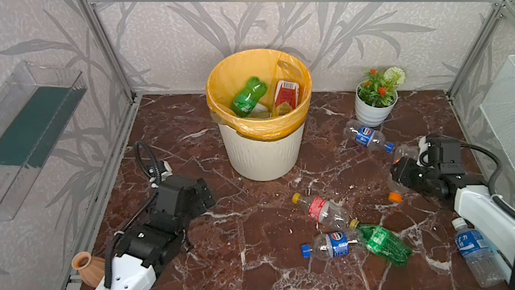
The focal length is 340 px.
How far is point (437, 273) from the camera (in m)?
0.843
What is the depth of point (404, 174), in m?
0.816
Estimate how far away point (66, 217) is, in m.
0.914
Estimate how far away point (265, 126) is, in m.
0.777
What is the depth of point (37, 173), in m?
0.643
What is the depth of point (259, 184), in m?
1.001
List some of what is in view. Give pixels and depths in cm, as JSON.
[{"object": "green sprite bottle", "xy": [385, 243], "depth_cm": 86.7}, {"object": "white ribbed trash bin", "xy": [253, 159], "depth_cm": 90.4}, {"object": "potted artificial plant", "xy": [376, 96], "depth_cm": 103.6}]
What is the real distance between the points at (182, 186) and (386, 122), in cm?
76.5
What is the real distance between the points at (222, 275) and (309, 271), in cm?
21.6
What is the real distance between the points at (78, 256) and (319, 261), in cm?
55.2
